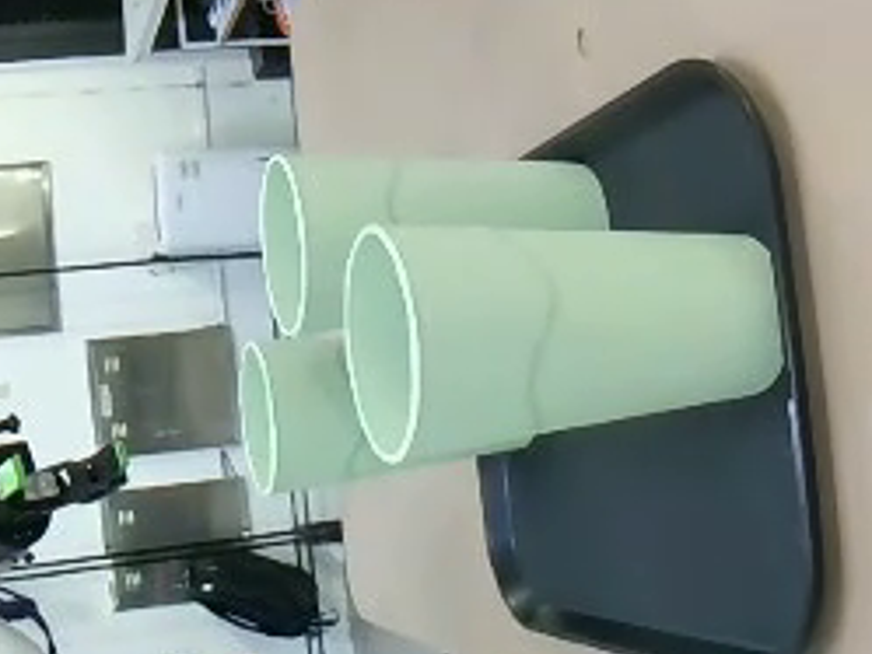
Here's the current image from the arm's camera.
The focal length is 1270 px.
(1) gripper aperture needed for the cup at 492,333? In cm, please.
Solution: 7.1 cm
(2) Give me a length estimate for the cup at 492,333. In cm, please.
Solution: 17.0 cm
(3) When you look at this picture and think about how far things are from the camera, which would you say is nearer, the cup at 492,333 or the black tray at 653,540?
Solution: the cup
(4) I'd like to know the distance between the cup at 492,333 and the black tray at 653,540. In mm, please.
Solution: 218 mm
